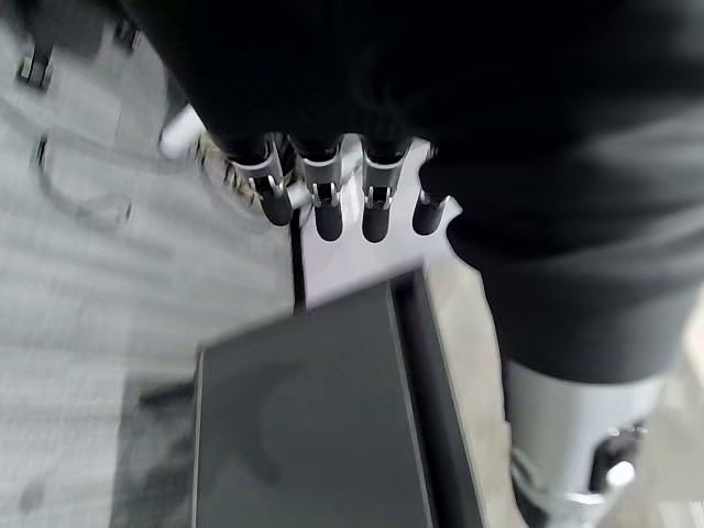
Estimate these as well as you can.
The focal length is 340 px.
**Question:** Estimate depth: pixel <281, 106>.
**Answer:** 8 cm

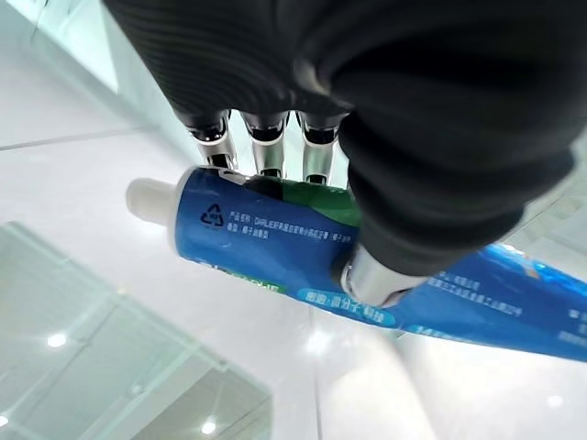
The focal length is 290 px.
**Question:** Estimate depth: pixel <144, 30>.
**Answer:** 6 cm

